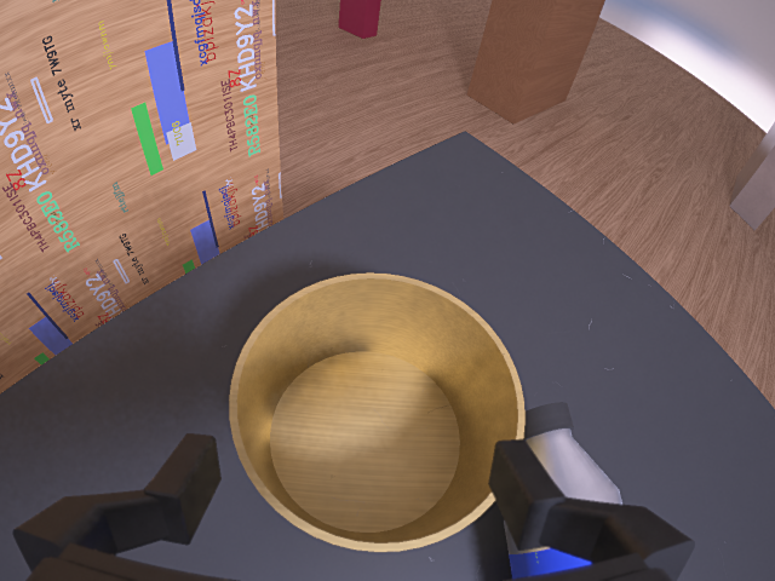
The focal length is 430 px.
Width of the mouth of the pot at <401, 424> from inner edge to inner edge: 10.9 cm
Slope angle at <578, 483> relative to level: 28°
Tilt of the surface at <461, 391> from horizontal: 81°
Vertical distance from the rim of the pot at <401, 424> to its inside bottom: 5.9 cm
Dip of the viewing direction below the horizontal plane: 54°
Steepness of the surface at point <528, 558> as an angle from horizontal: 71°
